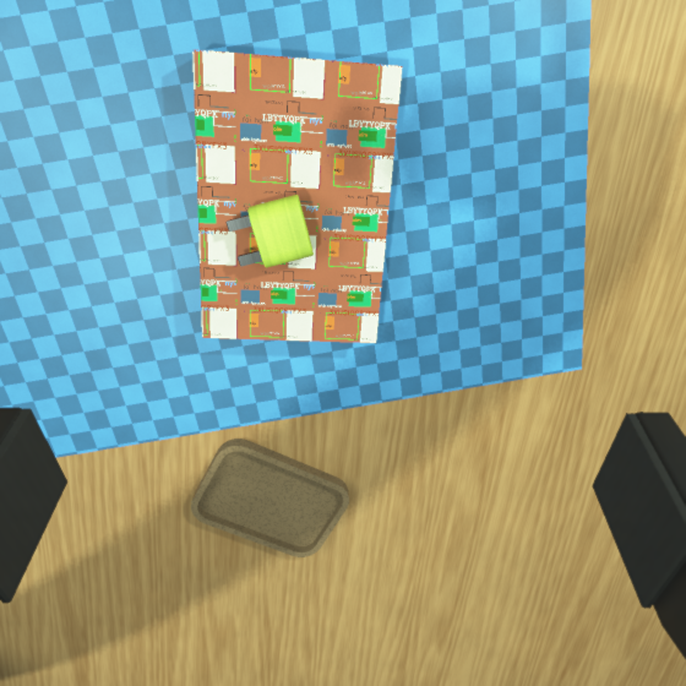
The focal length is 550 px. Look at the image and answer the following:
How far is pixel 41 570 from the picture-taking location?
0.467 meters

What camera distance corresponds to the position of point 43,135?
34.0cm

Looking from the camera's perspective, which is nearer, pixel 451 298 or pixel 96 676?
pixel 451 298

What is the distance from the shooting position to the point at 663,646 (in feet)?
1.854

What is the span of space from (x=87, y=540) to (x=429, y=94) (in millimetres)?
430

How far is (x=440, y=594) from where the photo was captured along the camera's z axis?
0.513 meters

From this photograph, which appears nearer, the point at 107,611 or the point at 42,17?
the point at 42,17

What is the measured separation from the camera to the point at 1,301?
0.377m

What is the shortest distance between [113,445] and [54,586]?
0.510ft

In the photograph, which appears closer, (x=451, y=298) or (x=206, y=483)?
(x=451, y=298)

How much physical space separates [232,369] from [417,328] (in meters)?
0.140

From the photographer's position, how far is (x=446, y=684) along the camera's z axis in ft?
1.841

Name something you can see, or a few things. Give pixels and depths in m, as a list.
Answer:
- book [310, 157]: 0.331 m
- charger [276, 232]: 0.324 m
- tray [270, 499]: 0.454 m

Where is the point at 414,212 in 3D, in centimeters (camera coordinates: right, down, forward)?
(4.9, -8.8, 37.5)

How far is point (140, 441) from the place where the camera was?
42.6 centimetres

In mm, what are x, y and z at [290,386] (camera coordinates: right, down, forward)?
(-39, 33, 418)

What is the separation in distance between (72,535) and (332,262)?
0.317m

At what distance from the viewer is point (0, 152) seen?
34.1 cm
